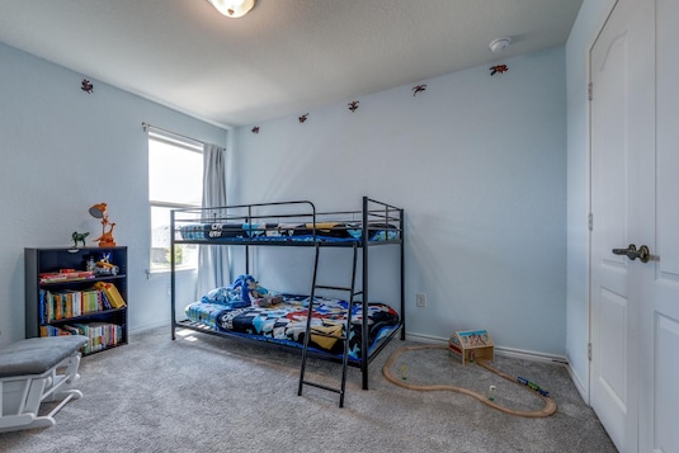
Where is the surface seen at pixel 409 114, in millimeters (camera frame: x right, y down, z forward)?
(687, -1116, 3249)

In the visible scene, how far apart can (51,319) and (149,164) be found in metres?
1.80

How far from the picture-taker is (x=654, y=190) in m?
1.28

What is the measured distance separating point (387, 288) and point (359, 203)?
3.16ft

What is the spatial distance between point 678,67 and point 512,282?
1.94m

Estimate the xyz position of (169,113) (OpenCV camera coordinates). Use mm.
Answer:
(-2014, -1318, 3586)

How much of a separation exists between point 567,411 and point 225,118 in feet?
14.2

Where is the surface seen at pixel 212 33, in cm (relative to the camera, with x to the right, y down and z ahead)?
(-96, -143, 233)

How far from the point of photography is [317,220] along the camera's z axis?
3730mm

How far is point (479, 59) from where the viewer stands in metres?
2.86

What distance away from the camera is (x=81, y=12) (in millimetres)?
2058

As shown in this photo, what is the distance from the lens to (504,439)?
159 cm

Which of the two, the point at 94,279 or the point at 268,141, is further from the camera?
the point at 268,141

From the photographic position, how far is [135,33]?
2292 mm

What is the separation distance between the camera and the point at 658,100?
1.27 m

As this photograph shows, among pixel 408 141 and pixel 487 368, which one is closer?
pixel 487 368

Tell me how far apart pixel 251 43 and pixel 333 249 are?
2075 mm

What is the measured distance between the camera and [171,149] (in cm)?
370

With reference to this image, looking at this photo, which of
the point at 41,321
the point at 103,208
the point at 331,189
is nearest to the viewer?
the point at 41,321

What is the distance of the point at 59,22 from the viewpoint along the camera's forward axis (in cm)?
214

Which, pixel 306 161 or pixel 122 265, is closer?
pixel 122 265

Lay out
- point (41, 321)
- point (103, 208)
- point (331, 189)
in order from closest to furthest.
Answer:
point (41, 321) → point (103, 208) → point (331, 189)

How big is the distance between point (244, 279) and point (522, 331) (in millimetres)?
2729
